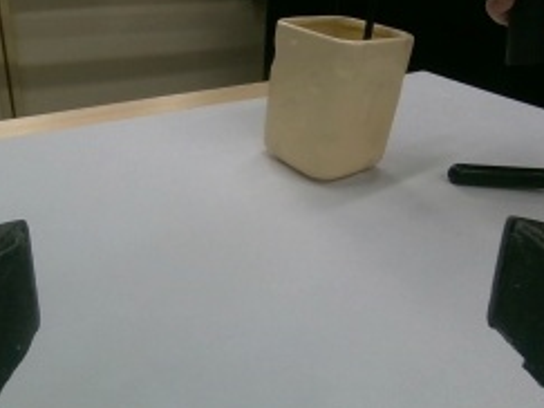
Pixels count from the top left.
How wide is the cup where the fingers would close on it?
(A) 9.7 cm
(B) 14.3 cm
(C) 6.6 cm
(A)
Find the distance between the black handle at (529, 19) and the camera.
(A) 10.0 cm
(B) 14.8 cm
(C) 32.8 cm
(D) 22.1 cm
(C)
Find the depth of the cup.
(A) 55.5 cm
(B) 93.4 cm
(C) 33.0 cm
(C)
